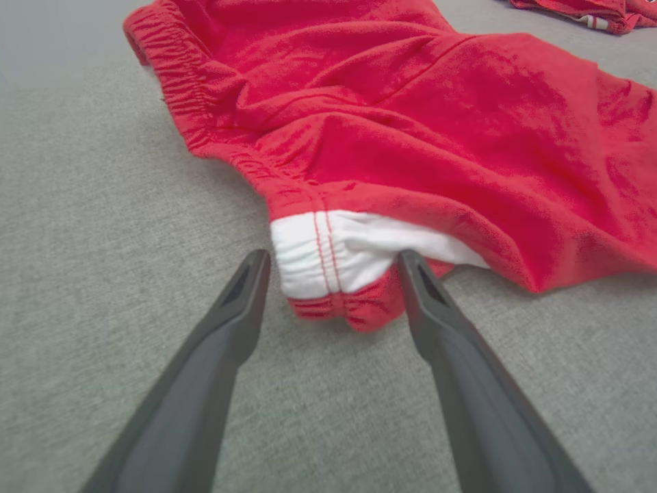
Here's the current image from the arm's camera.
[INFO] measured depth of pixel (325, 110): 16.2 cm
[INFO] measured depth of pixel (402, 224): 11.1 cm
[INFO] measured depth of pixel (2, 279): 14.0 cm
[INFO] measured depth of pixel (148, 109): 21.4 cm
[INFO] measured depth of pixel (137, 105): 21.7 cm
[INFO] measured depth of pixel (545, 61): 15.3 cm
